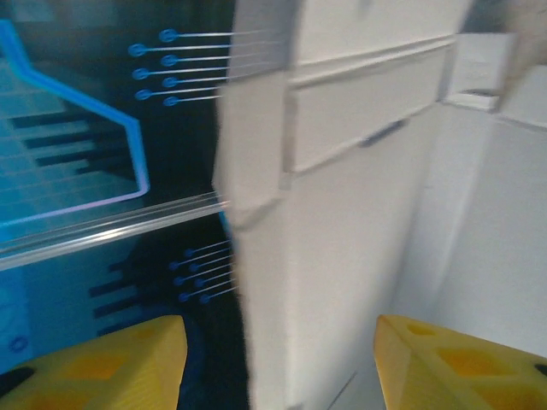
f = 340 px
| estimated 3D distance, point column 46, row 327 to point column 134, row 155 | 0.366 m |
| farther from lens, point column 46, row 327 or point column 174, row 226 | point column 174, row 226 |
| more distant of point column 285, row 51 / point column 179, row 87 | point column 179, row 87 |
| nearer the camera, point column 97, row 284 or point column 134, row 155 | point column 134, row 155 |
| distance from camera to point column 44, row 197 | 0.585 m |
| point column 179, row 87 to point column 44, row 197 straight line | 0.322 m |
